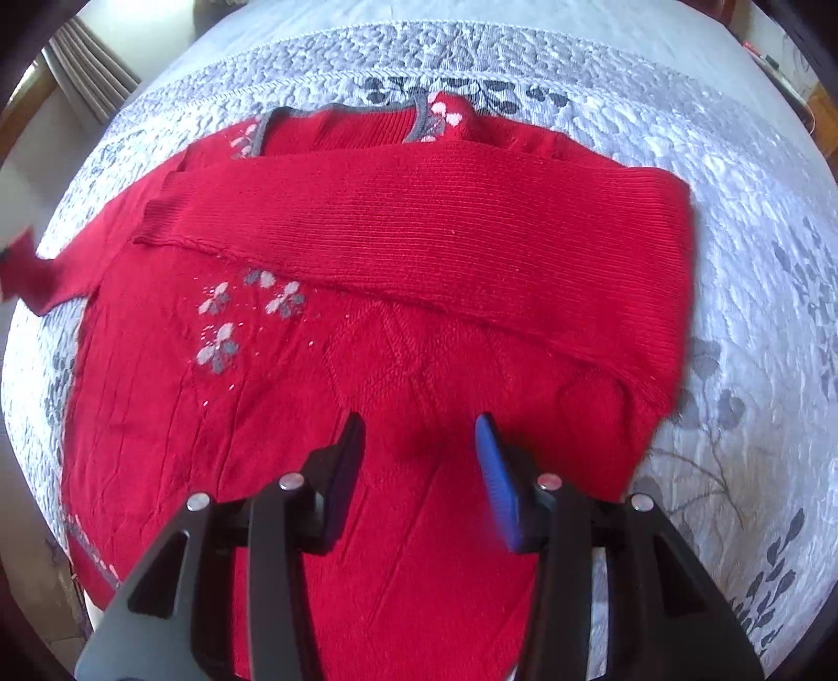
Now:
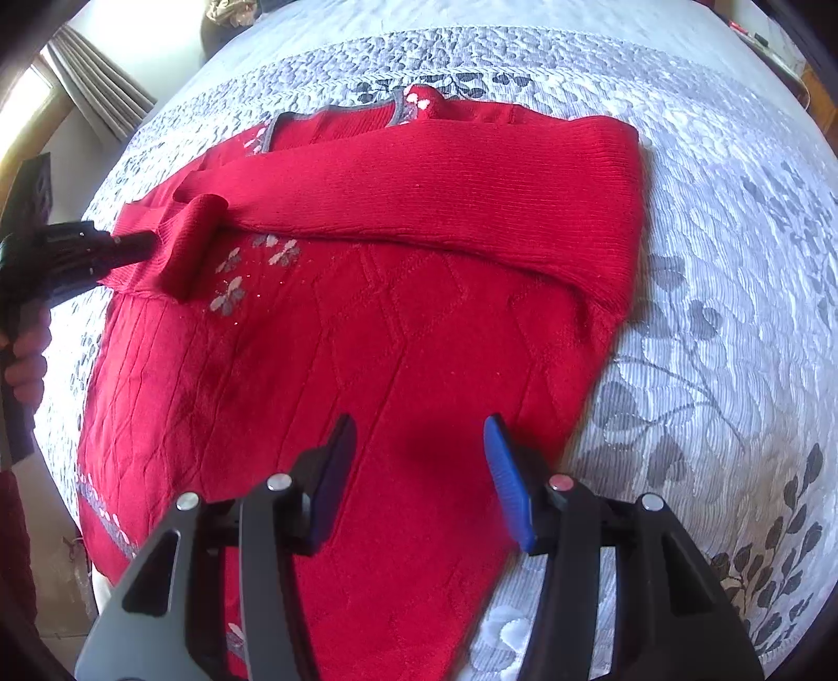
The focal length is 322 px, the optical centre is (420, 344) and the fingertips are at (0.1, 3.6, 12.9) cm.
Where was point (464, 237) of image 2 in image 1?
[511, 311]
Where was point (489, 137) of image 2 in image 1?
[535, 175]
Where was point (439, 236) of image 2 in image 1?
[483, 307]
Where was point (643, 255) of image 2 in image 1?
[685, 338]
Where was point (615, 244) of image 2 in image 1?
[667, 335]
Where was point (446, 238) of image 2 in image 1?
[491, 311]
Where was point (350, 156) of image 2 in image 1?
[361, 175]
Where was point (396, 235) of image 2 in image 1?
[430, 300]
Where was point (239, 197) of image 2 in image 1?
[225, 214]
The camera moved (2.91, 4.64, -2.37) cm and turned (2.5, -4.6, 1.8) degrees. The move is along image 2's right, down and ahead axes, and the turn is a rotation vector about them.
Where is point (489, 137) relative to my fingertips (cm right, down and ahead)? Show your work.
In image 1: (535, 175)
Lens distortion: noticeable, but triangulation still works here
Without the rotation = (535, 175) rotated by (-2.5, 4.6, -1.8) degrees = (557, 184)
Disparity in x = 557 − 489 = 68 px
Pixels from centre = 557 − 420 = 137 px
Depth = (focal length × move right − pixels from centre × move ahead) ÷ disparity = (322 × 2.91 − 137 × (-2.37)) ÷ 68 = (937.02 − (-324.69)) ÷ 68 = 1261.71 ÷ 68 = 18.6 cm
Right of the camera ≈ 4.8 cm
Down from the camera ≈ -14.3 cm
From the fingertips = (right, down, depth) − fingertips = (4.8, -14.3, 18.6) − (0.1, 3.6, 12.9) = (4.7, -17.9, 5.7) cm
Would closing now pinch that exact spot? no
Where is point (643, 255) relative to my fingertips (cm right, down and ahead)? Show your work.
In image 1: (685, 338)
Lens distortion: too large to triangulate
Depth ≈ 14.1 cm
Right of the camera ≈ 12.3 cm
Down from the camera ≈ -4.9 cm
From the fingertips = (right, down, depth) − fingertips = (12.3, -4.9, 14.1) − (0.1, 3.6, 12.9) = (12.2, -8.5, 1.2) cm
Would closing now pinch that exact spot? no
